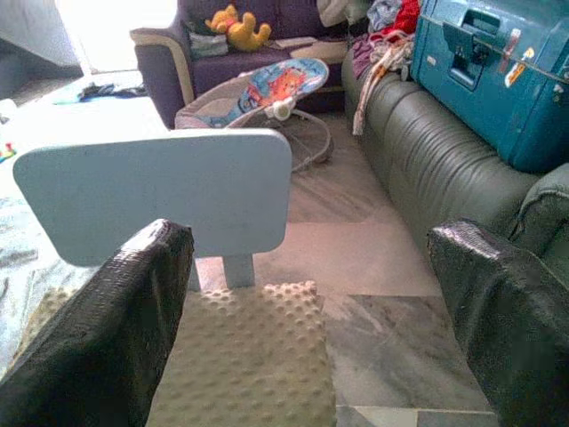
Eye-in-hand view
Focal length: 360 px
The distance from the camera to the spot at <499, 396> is 7.3 centimetres.
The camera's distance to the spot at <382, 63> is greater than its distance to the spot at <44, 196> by 71.9 centimetres.
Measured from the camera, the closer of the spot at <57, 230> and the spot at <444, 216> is the spot at <57, 230>.
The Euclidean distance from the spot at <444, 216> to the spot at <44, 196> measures 76.4 centimetres.
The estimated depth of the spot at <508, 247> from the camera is 7.9 centimetres.
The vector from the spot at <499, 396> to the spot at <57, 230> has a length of 57.3 centimetres.
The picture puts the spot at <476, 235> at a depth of 8.6 centimetres.
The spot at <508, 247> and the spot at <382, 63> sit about 126.5 centimetres from each other.
